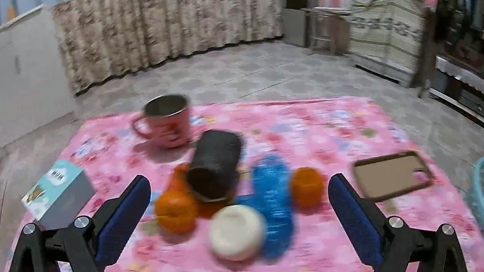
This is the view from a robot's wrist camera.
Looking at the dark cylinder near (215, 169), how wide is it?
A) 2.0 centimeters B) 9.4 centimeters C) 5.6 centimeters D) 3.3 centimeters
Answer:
C
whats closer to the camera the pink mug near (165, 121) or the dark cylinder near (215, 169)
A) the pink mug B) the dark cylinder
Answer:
B
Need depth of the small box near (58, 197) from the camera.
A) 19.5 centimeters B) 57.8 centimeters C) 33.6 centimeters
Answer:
A
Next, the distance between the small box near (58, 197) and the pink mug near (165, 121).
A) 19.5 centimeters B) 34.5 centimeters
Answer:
A
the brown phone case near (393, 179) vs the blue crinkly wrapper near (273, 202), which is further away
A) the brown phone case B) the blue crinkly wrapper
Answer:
A
